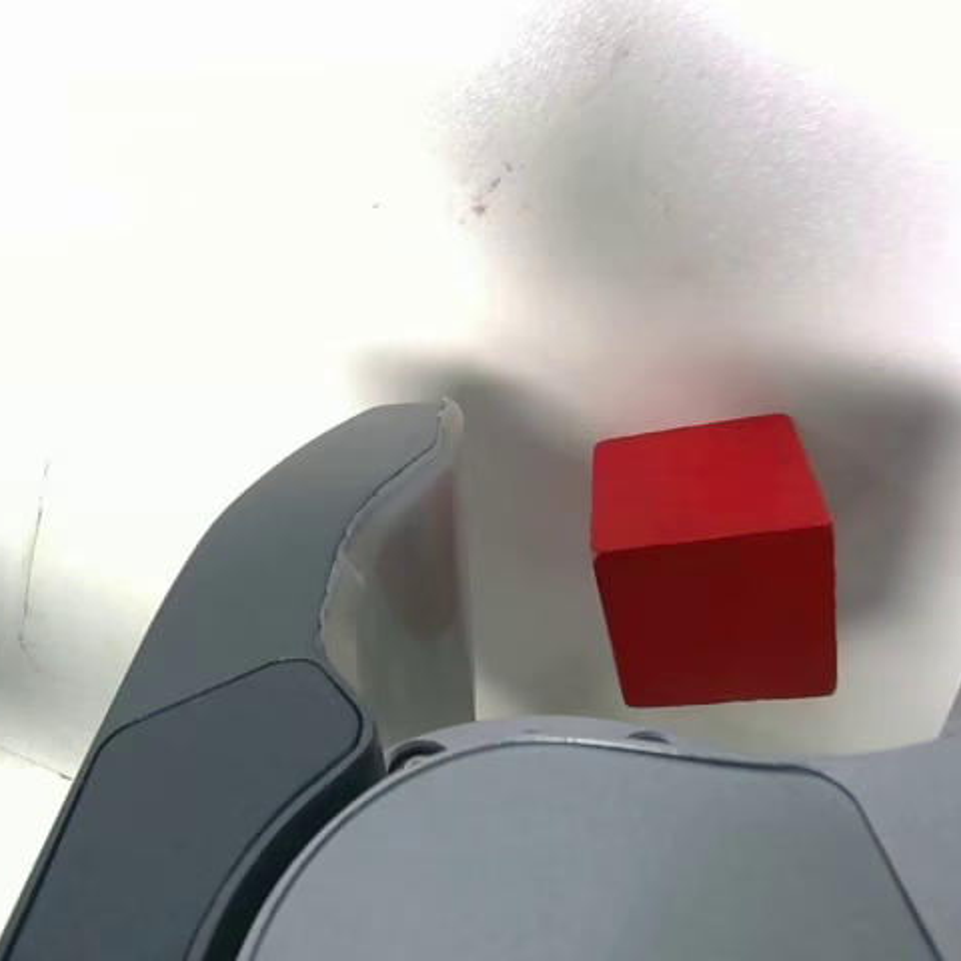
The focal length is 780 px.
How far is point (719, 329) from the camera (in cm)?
14.9
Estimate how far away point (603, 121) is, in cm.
13.4
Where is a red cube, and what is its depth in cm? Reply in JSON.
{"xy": [715, 559], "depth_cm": 12.4}
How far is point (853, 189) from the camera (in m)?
0.132
